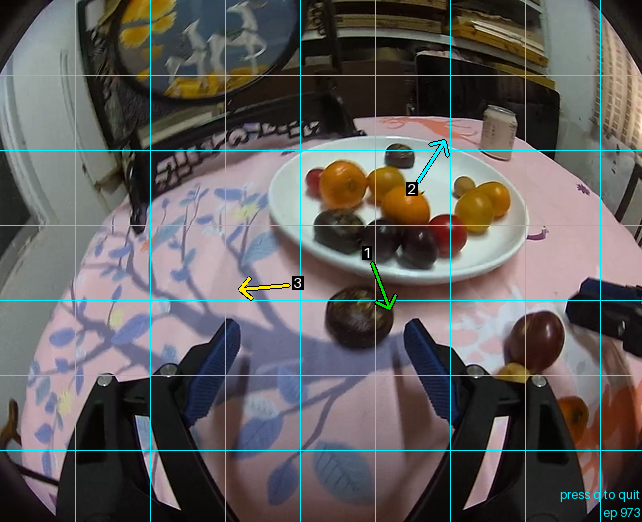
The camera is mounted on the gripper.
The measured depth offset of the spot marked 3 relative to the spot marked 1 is 42 mm.
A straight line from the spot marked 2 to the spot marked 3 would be 423 mm long.
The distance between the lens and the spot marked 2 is 380 mm.
